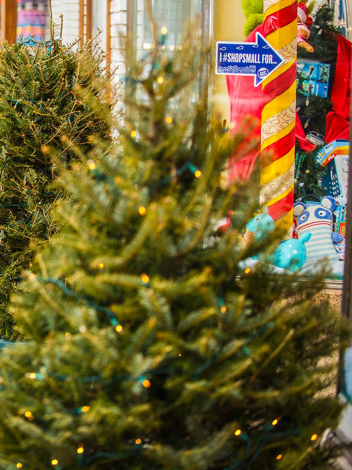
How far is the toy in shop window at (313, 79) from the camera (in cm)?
828.9
